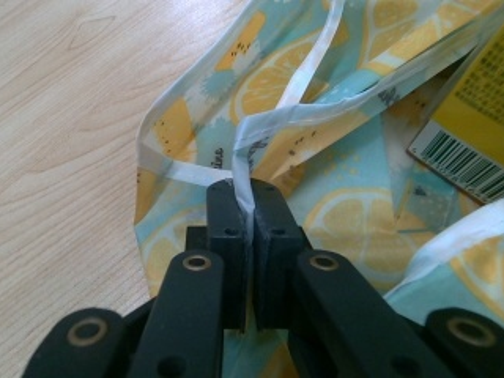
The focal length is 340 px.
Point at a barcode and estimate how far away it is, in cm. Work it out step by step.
Position in the image: (473, 166)
Edges: (461, 188), (480, 155)
Size in pixels = √((480 − 461)² + (188 − 155)²) = 38 px
True size ≈ 1.1 cm
Distance = focal length × true size ÷ size in pixels = 340 × 1.1 ÷ 38 = 9.8 cm
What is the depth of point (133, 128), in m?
0.155
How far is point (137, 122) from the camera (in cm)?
15.7
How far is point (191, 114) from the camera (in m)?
0.149
